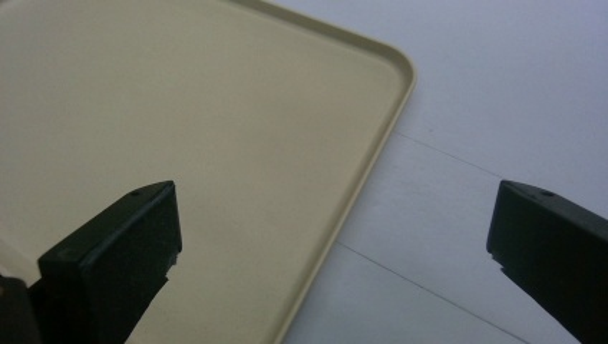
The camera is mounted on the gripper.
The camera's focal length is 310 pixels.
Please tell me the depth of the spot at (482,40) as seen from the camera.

The camera sees the spot at (482,40) at a depth of 25.6 cm.

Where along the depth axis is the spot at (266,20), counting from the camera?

Looking through the camera, the spot at (266,20) is about 27.1 cm away.

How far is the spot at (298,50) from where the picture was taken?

In camera coordinates, the spot at (298,50) has a depth of 25.4 cm.

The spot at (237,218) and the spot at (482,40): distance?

The distance separating the spot at (237,218) and the spot at (482,40) is roughly 24.2 cm.

